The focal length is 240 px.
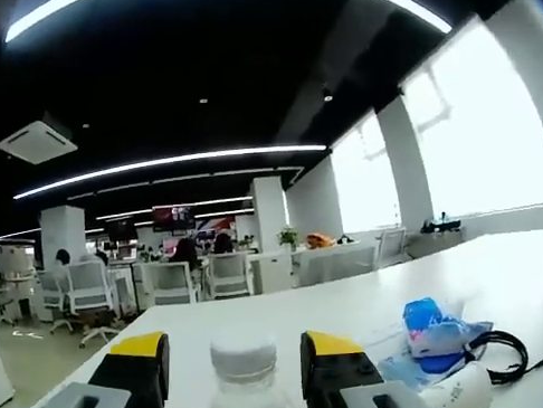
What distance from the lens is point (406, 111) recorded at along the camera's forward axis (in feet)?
9.211

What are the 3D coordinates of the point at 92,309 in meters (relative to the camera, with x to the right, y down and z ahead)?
(-2.092, 1.214, 1.978)

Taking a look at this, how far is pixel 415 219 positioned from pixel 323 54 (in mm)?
2562

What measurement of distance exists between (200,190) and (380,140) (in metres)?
4.281

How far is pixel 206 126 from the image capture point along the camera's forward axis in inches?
157.55

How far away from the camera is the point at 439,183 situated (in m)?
2.430

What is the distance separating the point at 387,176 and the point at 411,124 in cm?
98.9

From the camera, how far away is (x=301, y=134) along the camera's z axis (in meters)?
4.860

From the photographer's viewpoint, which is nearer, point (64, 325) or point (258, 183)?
point (64, 325)

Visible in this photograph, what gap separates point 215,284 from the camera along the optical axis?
8.855ft

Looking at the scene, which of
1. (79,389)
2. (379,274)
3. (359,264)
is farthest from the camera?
(359,264)

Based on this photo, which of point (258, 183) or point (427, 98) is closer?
point (427, 98)

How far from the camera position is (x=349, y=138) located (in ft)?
14.771

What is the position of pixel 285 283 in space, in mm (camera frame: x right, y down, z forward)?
(205, 1075, 3096)

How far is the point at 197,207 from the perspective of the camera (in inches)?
216.73

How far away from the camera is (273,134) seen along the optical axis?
472.4cm

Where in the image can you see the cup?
(458, 395)

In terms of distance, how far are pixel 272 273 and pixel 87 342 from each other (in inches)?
106.67
